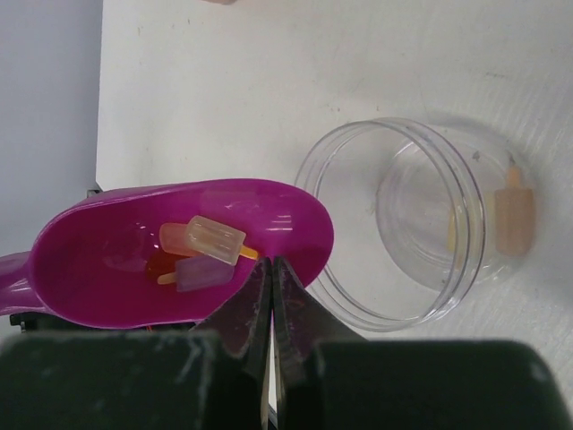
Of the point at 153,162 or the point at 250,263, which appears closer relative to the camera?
the point at 250,263

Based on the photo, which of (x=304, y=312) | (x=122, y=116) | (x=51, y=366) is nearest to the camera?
(x=51, y=366)

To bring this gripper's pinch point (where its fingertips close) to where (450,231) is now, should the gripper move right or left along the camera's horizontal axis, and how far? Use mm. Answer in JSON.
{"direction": "right", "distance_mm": 84}

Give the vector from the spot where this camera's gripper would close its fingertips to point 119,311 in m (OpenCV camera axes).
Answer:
(-0.067, 0.022, 0.015)

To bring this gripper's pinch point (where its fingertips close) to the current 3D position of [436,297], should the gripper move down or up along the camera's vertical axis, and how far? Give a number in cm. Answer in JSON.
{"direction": "down", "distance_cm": 2.3}

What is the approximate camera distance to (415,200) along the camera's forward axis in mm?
200

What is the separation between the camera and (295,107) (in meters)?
0.264

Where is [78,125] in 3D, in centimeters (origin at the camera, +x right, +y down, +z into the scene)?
(-36.3, -15.5, 66.1)

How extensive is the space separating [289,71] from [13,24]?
52.3cm

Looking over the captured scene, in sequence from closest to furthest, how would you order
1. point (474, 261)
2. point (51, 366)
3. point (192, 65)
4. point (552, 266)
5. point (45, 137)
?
point (51, 366), point (552, 266), point (474, 261), point (192, 65), point (45, 137)

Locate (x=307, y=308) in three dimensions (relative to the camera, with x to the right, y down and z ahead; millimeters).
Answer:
(5, 22, 92)

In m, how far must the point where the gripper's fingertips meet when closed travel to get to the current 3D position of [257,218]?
0.019

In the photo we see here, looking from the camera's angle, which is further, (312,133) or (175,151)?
(175,151)

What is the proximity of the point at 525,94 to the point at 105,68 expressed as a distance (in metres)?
0.594

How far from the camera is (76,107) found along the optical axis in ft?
2.121

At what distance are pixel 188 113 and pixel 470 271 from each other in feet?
0.994

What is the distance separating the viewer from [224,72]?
330 millimetres

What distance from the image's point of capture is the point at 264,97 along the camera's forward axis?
0.950 feet

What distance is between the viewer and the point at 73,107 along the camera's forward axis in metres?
0.644

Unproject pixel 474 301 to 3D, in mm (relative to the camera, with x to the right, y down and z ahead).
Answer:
(87, 40, 180)

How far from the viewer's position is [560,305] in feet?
0.508

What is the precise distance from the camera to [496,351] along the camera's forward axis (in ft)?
0.108

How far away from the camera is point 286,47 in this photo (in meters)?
0.268

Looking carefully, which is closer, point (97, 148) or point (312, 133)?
point (312, 133)

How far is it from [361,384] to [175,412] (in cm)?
1.5

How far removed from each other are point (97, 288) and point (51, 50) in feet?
1.934

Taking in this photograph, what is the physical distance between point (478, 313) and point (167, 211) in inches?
5.80
